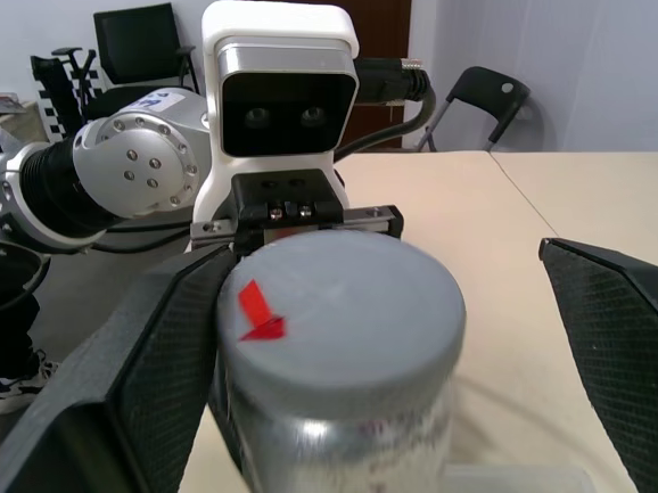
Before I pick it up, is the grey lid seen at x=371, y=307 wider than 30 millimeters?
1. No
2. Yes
2.

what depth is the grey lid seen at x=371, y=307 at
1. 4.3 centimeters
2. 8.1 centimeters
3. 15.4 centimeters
2.

